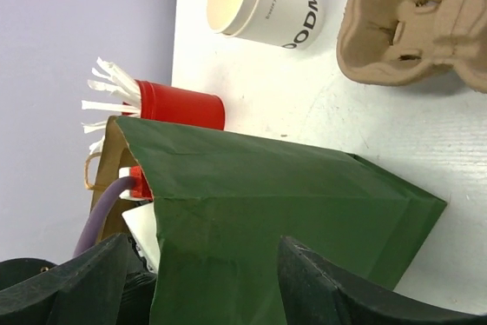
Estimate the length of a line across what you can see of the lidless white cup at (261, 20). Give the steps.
Physical size ≈ 14.0 cm
Edge pixels: (207, 20), (323, 20)
Size in pixels = 323 − 207 = 116 px
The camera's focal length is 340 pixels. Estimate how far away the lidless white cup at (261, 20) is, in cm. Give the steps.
Distance = focal length × physical size ÷ size in pixels = 340 × 14.0 ÷ 116 = 41.0 cm
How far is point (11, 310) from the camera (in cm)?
6.6
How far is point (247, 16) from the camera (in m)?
0.363
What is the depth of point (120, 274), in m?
0.138
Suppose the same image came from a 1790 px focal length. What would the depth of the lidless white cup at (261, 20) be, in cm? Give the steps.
Distance = focal length × physical size ÷ size in pixels = 1790 × 14.0 ÷ 116 = 216.0 cm
